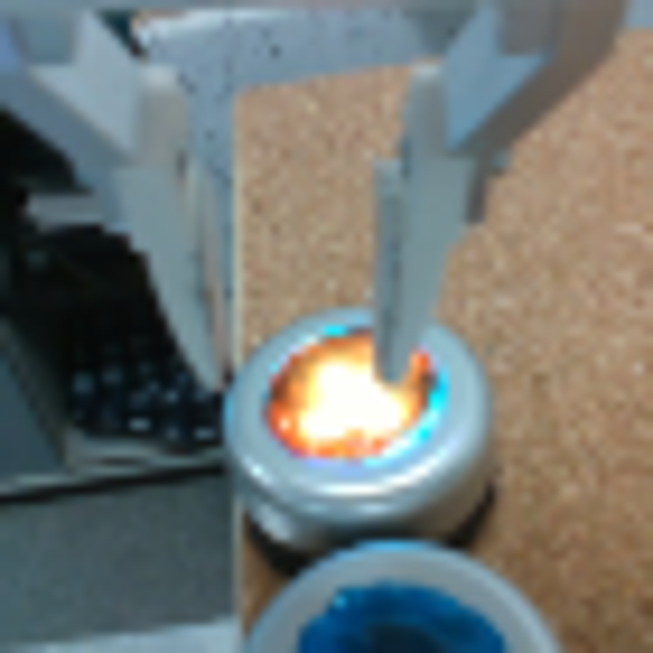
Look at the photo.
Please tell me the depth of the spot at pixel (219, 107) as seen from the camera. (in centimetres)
102.0 cm
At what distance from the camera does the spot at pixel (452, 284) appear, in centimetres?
32.1 cm
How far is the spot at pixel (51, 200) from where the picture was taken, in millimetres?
1579 mm
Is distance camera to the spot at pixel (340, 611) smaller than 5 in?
no
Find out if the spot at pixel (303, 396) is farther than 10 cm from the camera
yes
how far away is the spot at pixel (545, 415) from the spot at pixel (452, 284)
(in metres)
0.061 m
